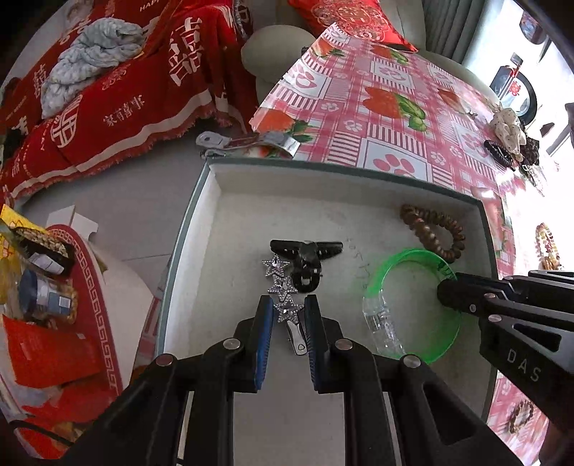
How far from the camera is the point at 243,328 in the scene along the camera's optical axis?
0.095 metres

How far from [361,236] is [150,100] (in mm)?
905

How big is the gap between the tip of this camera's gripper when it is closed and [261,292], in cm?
1.8

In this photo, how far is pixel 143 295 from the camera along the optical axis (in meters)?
0.511

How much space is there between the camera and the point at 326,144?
7.29 inches

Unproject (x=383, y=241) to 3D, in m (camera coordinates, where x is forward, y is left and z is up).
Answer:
(0.144, -0.065, 0.002)

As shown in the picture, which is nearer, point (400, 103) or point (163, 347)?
point (163, 347)

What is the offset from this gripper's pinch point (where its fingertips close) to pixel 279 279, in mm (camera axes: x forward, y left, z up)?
(2, 6, 14)

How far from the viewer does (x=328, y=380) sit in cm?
6.6

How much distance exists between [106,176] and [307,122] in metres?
1.193

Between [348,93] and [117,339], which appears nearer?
[348,93]

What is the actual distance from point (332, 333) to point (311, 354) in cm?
1.5

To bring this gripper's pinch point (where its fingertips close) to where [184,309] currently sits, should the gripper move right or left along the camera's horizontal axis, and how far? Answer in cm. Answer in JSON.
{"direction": "left", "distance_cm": 6.3}

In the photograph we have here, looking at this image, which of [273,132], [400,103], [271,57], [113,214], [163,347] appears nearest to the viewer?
[163,347]

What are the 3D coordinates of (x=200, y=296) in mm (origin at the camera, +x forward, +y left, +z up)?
(133, 58, -34)

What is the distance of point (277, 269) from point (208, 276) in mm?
46

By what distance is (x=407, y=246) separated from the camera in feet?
0.467

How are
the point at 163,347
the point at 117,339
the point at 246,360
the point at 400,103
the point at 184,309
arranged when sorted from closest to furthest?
the point at 246,360 < the point at 163,347 < the point at 184,309 < the point at 400,103 < the point at 117,339

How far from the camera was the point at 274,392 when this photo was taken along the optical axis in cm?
11.1

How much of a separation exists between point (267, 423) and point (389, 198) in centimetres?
17.0

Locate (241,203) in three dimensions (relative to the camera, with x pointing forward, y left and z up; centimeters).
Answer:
(15.6, 3.4, 3.0)

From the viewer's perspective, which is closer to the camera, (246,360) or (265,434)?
(246,360)

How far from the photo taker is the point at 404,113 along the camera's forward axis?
0.208 meters

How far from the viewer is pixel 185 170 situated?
821 mm

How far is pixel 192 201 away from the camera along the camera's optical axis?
0.402 ft

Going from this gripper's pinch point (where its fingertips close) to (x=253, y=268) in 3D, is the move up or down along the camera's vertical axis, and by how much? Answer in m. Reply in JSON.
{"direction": "up", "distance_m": 0.020}

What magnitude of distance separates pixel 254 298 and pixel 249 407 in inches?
2.80
